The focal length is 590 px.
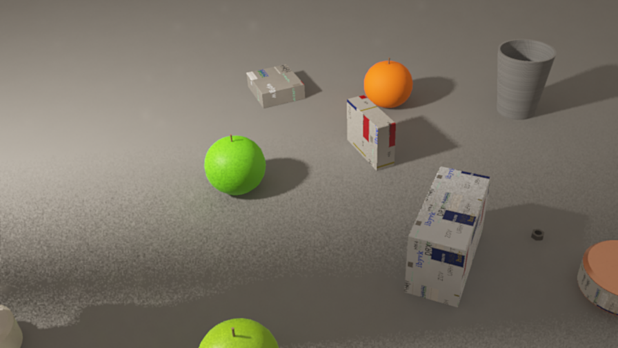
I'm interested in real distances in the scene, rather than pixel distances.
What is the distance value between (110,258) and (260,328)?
258 millimetres

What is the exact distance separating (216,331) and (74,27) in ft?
3.306

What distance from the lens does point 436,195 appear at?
0.633 metres

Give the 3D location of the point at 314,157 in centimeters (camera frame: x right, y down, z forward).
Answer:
(0.8, -2.4, 84.6)

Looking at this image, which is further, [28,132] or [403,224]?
[28,132]

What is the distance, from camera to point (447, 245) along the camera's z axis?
0.570 meters

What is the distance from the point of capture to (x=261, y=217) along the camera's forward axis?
743 millimetres

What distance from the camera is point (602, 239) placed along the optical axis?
68.2cm

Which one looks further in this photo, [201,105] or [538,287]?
[201,105]

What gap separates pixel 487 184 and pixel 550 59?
298 mm

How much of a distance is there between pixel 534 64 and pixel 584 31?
0.407 metres

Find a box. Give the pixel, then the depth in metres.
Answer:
[275, 85], 0.971 metres

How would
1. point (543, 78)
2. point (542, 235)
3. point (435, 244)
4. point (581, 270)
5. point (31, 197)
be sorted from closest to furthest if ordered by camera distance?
point (435, 244), point (581, 270), point (542, 235), point (31, 197), point (543, 78)

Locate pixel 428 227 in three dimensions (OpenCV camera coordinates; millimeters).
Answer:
(120, 53, 592)

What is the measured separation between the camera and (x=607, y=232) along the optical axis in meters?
0.691

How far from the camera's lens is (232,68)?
3.590ft

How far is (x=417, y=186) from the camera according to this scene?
0.779m

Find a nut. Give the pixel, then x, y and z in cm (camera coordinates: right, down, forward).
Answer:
(537,235), at (26.4, 7.0, 68.3)

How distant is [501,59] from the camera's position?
0.861m
